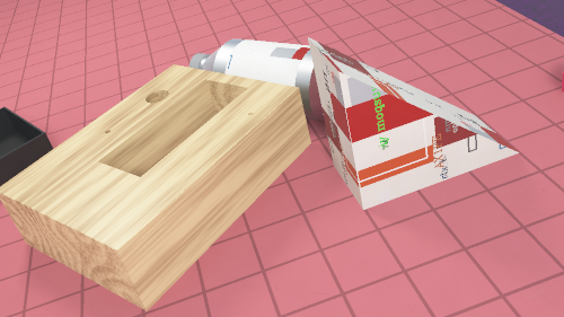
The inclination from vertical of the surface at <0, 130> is 1 degree.
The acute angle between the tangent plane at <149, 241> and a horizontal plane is 90 degrees.
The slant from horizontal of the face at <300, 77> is 50 degrees.
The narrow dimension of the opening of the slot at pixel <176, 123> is 2.1 in.
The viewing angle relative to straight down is 54 degrees.
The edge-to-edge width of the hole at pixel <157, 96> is 0.9 in.
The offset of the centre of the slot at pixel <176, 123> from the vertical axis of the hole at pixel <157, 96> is 2.3 in.
